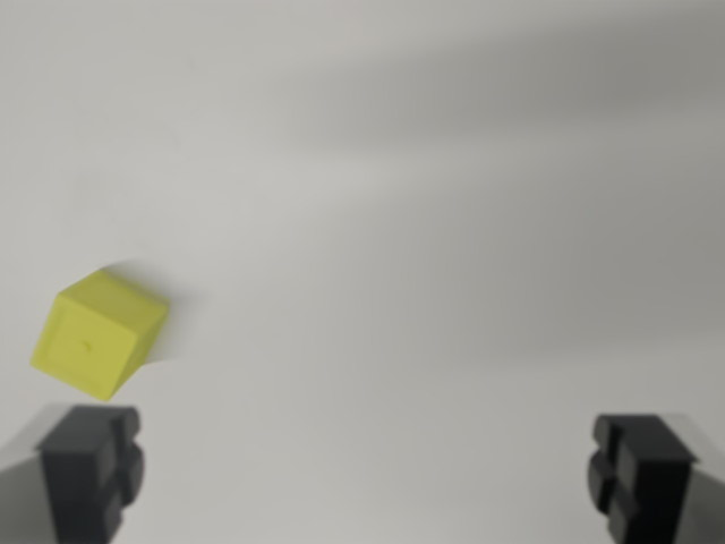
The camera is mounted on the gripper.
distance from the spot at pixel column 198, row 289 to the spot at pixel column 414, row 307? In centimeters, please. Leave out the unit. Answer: 15.1
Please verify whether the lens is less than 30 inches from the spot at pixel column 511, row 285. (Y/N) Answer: Y
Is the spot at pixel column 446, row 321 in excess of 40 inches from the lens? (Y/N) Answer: N
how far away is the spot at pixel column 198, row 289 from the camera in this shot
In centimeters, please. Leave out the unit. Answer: 40.3
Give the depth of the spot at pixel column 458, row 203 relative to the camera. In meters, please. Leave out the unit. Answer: 0.378
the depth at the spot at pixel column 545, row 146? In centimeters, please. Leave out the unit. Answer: 36.6
